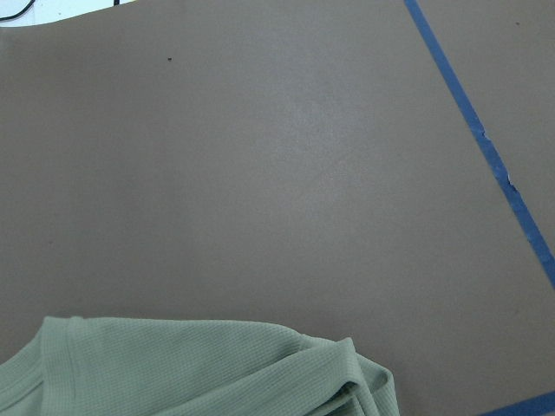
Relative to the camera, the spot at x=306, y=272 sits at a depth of 0.264 m.
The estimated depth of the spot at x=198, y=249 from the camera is 0.279 m.
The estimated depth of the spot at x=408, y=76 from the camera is 0.324 m.
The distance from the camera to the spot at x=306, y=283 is 0.261 m.
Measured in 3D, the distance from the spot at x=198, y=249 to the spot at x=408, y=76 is 0.215 m.
